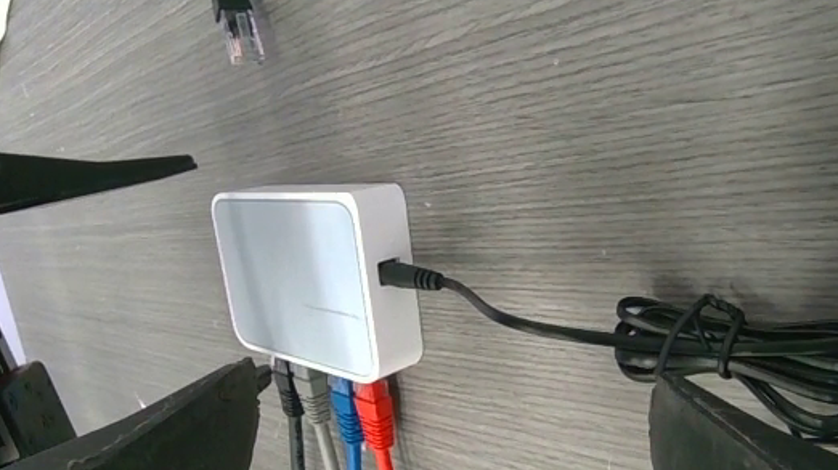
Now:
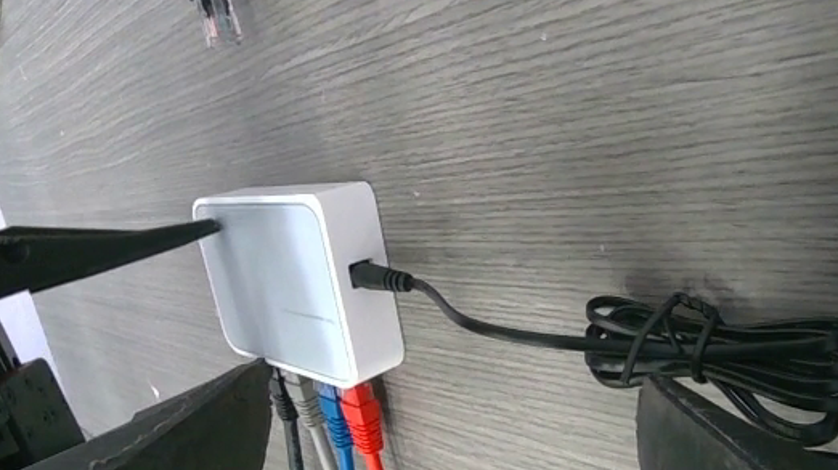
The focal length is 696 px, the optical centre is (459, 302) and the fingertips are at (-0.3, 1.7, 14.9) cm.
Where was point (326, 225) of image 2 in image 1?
[359, 221]
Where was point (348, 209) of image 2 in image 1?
[379, 208]
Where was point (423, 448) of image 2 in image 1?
[422, 449]
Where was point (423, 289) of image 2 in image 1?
[453, 287]
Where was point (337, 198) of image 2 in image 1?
[370, 197]
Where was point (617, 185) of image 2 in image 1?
[619, 194]
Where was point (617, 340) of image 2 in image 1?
[646, 338]
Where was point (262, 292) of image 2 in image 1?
[281, 288]
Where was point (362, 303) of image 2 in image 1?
[388, 300]
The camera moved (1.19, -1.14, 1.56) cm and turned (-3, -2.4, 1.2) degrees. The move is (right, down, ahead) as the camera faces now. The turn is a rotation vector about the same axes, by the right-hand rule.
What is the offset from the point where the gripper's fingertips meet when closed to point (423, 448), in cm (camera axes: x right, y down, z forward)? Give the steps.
Same point in image 1: (422, 449)
Lens distortion: small
Corrected for the turn = (422, 449) rotated by (3, 2.4, -1.2) degrees = (454, 412)
Shift in y = 412 - 448 = -36 px
Pixels from centre = 412 - 302 = 110 px
Depth = (focal length · move down - pixels from centre · move ahead) / shift = (696 · (-1.14) - 110 · 1.56) / (-36) = (-793.44 - 171.6) / (-36) = -965.04 / (-36) = 26.8 cm
Right of the camera = (x - centre x) · depth / focal length = (423 - 459) · 26.8 / 696 = -1.4 cm
Down from the camera = (y - centre y) · depth / focal length = (448 - 302) · 26.8 / 696 = 5.6 cm
From the fingertips = (right, down, depth) - fingertips = (-1.4, 5.6, 26.8) - (-0.3, 1.7, 14.9) = (-1.1, 3.9, 11.9) cm
If I closed now, would that point be between the fingertips? no
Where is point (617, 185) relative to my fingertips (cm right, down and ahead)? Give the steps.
Same point in image 1: (619, 194)
Lens distortion: small
Corrected for the turn = (619, 194) rotated by (3, 2.4, -1.2) degrees = (649, 151)
Shift in y = 151 - 185 = -34 px
Pixels from centre = 151 - 302 = -151 px
Depth = (focal length · move down - pixels from centre · move ahead) / shift = (696 · (-1.14) - (-151) · 1.56) / (-34) = (-793.44 - (-235.56)) / (-34) = -557.88 / (-34) = 16.4 cm
Right of the camera = (x - centre x) · depth / focal length = (617 - 459) · 16.4 / 696 = 3.7 cm
Down from the camera = (y - centre y) · depth / focal length = (185 - 302) · 16.4 / 696 = -2.8 cm
From the fingertips = (right, down, depth) - fingertips = (3.7, -2.8, 16.4) - (-0.3, 1.7, 14.9) = (4.0, -4.5, 1.5) cm
If I closed now, would that point be between the fingertips? no
